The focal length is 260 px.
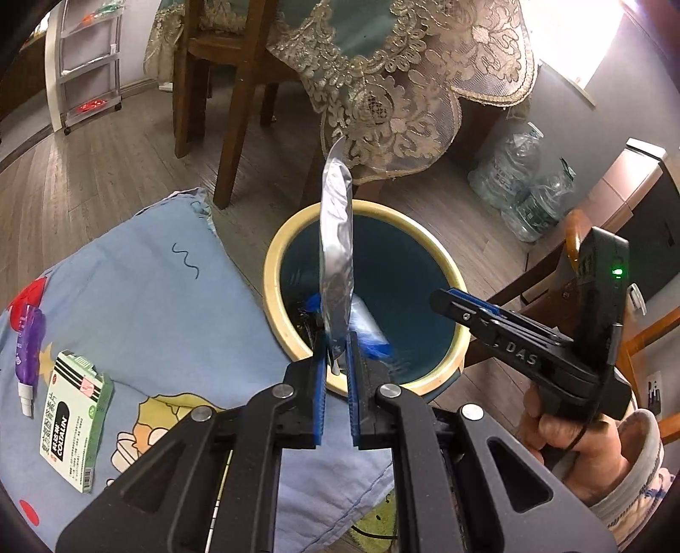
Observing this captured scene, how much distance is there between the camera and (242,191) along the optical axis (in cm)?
66.8

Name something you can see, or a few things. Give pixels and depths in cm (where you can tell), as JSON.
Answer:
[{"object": "blue cloth", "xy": [149, 298], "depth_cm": 22.2}, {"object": "green box", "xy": [75, 419]}, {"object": "foil packet", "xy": [337, 238]}]

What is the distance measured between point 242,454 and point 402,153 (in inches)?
13.48

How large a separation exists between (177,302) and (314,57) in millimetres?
358

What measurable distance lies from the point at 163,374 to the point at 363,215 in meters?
0.312

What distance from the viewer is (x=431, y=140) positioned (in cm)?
28.1

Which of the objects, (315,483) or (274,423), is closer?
(274,423)

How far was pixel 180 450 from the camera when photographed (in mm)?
48

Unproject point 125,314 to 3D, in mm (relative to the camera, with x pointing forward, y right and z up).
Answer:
(204, -220, -38)

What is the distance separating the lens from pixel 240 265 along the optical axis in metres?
0.550

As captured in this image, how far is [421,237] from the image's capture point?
363 mm

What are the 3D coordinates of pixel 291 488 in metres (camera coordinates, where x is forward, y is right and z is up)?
(0.174, -0.040, -0.185)

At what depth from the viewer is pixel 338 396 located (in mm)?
234

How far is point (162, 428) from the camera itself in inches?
6.65

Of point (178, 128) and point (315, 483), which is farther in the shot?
point (178, 128)

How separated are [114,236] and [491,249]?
3.686 feet

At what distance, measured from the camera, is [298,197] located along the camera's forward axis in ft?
2.353
